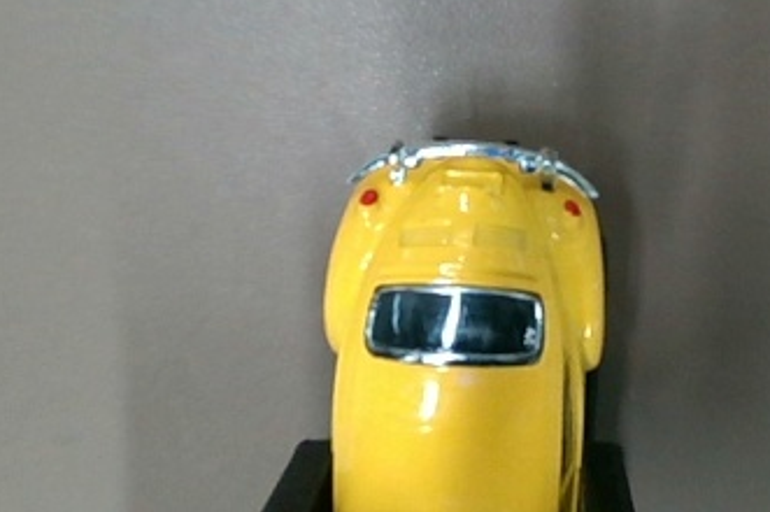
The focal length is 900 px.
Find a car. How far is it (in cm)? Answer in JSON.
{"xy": [468, 264], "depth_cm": 14.2}
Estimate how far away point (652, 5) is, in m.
0.18
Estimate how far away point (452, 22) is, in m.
0.18
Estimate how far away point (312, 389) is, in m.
0.20
